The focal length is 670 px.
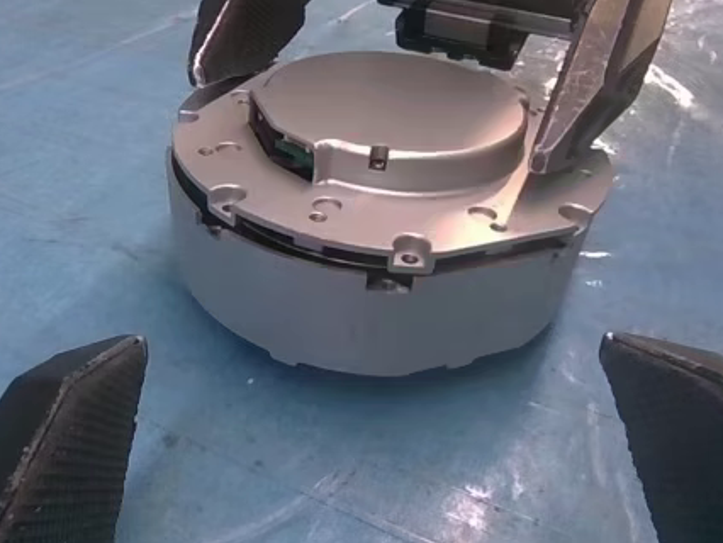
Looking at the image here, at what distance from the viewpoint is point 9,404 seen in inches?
2.80

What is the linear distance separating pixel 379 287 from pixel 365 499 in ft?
0.13

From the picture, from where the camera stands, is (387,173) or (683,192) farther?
(683,192)

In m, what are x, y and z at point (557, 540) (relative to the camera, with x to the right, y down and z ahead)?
(0.035, 0.048, 0.121)

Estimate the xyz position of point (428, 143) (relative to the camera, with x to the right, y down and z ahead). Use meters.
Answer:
(0.012, -0.024, 0.128)

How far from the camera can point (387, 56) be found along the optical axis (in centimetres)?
16.2

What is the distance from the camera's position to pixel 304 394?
0.460ft

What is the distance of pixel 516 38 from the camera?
0.604 feet

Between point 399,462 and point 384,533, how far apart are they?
1.5 cm

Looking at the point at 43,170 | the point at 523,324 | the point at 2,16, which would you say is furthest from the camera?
the point at 2,16

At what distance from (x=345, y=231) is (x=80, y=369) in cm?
5.2

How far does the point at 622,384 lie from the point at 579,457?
0.04 metres

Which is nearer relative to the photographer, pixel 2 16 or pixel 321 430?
pixel 321 430

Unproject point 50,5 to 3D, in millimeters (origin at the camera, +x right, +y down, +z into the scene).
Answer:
(-156, -134, 328)

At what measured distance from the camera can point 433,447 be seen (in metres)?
0.13

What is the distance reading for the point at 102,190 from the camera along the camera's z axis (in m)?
0.19

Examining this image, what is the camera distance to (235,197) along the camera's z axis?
0.12 m

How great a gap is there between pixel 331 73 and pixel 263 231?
51mm

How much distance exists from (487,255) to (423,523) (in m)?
0.05

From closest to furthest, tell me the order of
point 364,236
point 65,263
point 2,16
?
point 364,236 < point 65,263 < point 2,16

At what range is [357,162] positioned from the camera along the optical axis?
12.5 cm

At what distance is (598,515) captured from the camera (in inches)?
4.94

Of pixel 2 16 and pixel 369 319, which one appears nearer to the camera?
pixel 369 319
